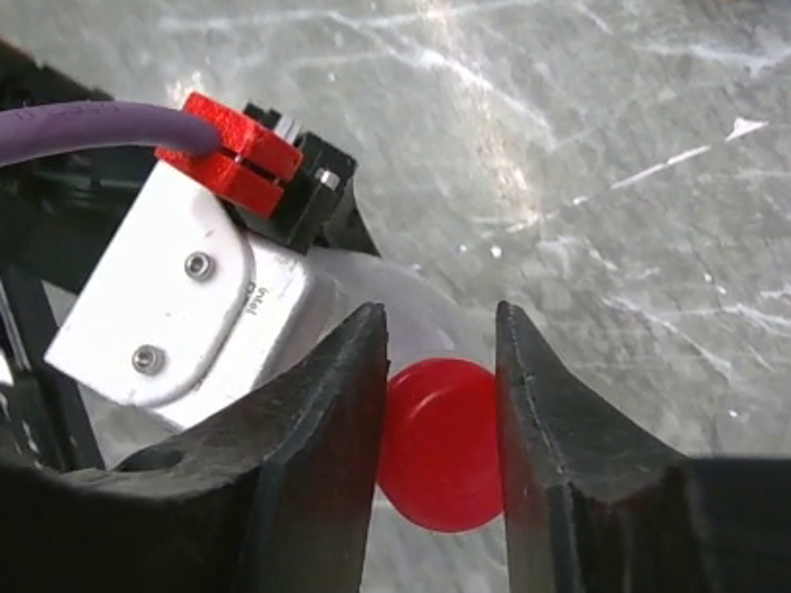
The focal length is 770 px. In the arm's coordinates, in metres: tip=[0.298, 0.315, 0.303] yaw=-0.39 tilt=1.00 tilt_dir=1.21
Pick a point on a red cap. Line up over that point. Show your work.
Red cap: at (446, 448)
Spot straight below the gripper: (479, 324)
Offset right in the image ~ 0.003 m
Offset up in the image ~ -0.023 m
Image right, in the arm's axes = (cos(yaw), sin(yaw)) = (cos(-0.39), sin(-0.39)) = (0.925, -0.380)
Image up, in the arm's axes = (-sin(yaw), cos(yaw)) = (0.380, 0.925)
Move = offset right * image right + offset up * image up = 0.003 * (0.925, -0.380) + (-0.023) * (0.380, 0.925) = (-0.006, -0.022) m
Goal = tip + move = (0.298, 0.315) + (-0.006, -0.022) = (0.292, 0.293) m
Distance to move = sqrt((-0.006)**2 + (-0.022)**2) = 0.023 m
Lined up before the move (within 0.02 m)? 0.023 >= 0.02, so no
